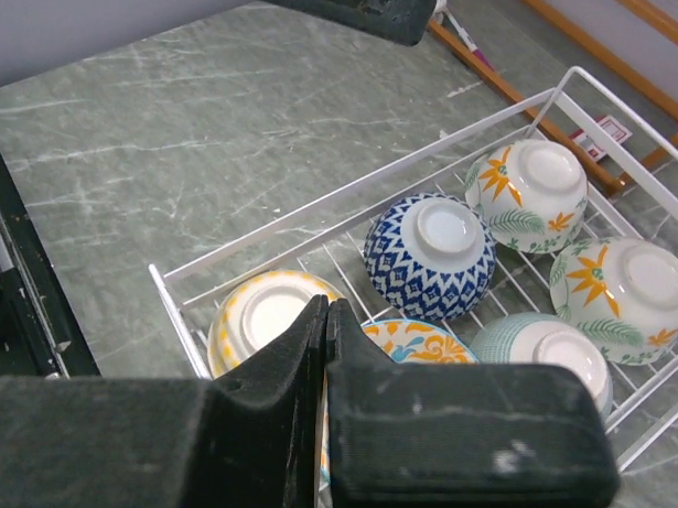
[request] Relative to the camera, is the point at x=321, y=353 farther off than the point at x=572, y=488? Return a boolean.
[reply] true
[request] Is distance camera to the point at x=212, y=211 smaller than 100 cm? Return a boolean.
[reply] true
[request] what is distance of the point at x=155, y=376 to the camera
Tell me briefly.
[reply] 37.1 cm from the camera.
